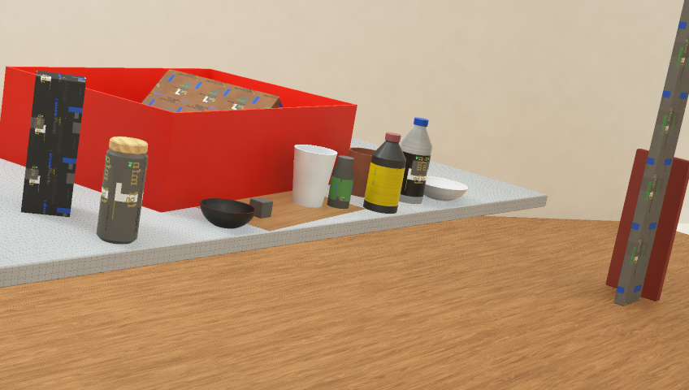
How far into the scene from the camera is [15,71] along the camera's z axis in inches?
75.94

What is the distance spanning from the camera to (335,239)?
15.234 feet

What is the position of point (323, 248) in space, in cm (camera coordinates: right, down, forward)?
(-8.7, 22.3, 446.4)

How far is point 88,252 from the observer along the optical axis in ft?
4.93

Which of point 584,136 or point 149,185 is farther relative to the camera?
point 584,136

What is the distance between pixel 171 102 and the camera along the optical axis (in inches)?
84.27

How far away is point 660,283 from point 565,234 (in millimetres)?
1063

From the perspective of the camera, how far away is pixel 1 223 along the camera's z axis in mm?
1571

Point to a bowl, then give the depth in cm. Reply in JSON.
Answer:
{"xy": [227, 212], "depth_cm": 172.6}

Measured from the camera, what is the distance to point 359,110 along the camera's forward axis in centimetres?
510.9

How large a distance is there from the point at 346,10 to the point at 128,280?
1.89m

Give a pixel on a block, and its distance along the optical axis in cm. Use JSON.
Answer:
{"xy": [262, 207], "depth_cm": 185.6}

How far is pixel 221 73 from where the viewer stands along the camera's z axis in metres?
2.43

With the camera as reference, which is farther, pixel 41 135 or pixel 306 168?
pixel 306 168

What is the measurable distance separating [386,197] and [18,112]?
0.70m

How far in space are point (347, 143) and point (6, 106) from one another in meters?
0.70

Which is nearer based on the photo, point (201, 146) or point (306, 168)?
point (201, 146)

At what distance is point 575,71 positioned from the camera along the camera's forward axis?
5698 millimetres

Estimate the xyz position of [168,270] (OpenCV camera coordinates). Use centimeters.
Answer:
(-62.7, 27.1, 380.2)
